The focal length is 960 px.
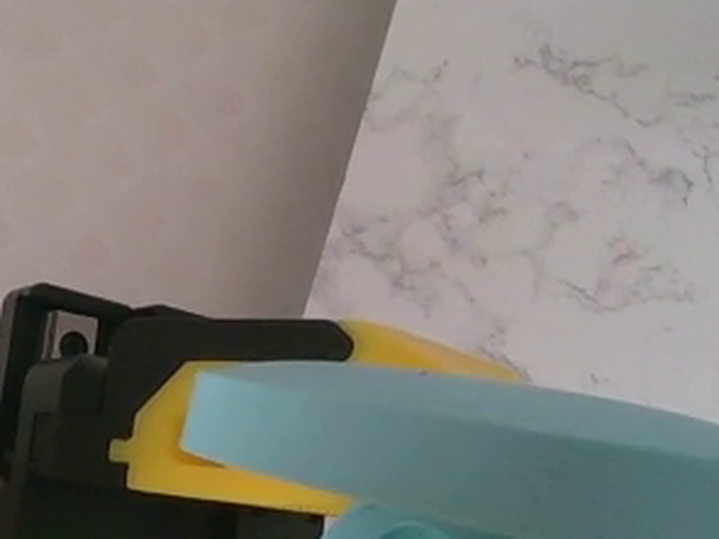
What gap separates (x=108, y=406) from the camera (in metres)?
0.147

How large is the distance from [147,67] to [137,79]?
11mm

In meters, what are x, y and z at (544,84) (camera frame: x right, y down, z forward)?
(0.103, -0.105, 0.570)

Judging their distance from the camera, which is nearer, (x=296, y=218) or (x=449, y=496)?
(x=449, y=496)

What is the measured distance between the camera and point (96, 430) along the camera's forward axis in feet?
0.480

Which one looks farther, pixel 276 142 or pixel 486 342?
pixel 276 142

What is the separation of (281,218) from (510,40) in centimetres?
24.5

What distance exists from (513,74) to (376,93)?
13.5cm

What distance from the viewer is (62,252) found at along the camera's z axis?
668 mm

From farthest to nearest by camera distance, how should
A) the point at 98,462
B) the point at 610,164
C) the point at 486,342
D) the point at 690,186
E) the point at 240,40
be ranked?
the point at 240,40
the point at 486,342
the point at 610,164
the point at 690,186
the point at 98,462

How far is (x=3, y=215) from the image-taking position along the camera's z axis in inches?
25.09

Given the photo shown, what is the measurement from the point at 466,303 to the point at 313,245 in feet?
0.765

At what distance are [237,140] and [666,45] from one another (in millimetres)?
331

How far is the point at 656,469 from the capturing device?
2.65 inches

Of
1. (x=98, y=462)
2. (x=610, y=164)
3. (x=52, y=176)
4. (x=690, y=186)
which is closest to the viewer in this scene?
(x=98, y=462)

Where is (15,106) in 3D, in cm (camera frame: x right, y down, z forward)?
(-23.4, -11.2, 62.7)

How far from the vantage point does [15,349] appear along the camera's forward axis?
0.556ft

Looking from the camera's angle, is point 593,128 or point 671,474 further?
point 593,128

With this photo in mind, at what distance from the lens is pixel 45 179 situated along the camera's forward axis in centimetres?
65.0

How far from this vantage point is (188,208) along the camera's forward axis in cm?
71.8

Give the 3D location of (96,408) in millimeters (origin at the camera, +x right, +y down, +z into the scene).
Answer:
(-42, 22, 147)

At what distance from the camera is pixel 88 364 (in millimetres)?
151

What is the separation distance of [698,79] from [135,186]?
38.3cm
